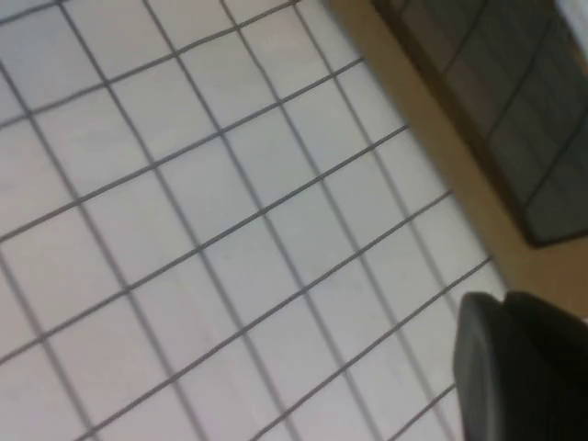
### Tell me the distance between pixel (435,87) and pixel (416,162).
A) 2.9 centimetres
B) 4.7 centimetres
B

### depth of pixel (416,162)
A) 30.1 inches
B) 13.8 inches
B

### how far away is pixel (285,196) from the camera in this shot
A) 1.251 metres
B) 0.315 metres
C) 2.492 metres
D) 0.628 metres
B

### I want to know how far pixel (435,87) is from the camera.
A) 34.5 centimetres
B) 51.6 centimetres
A

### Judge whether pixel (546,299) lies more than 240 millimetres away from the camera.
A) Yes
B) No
A

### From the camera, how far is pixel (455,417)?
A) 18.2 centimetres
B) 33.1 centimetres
B

